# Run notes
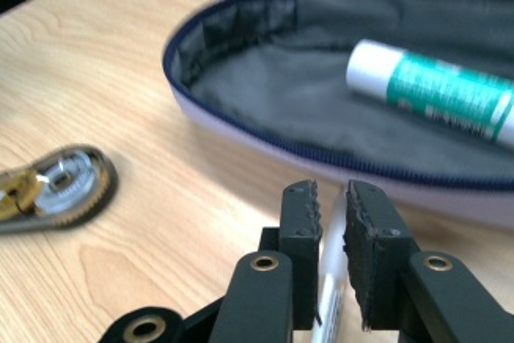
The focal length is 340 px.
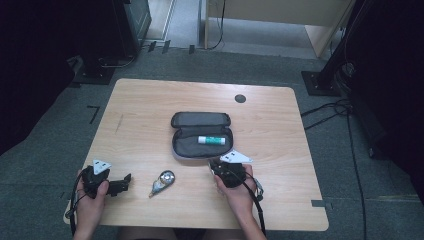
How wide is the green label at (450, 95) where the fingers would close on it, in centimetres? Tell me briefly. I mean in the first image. The estimated width of the green label at (450, 95) is 2.5 cm.
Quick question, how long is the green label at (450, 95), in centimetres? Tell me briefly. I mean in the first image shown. Tip to tip, the green label at (450, 95) measures about 5.5 cm.
